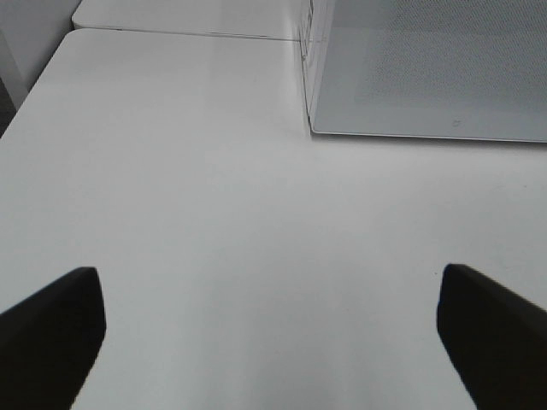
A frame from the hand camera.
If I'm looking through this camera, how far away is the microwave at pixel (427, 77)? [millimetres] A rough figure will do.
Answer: 468 mm
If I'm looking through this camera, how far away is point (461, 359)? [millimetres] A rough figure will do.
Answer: 110 mm
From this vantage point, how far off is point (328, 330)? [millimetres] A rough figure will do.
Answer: 368 mm
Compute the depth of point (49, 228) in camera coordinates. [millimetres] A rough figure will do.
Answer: 423 mm
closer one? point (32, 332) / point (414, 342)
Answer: Point (32, 332)
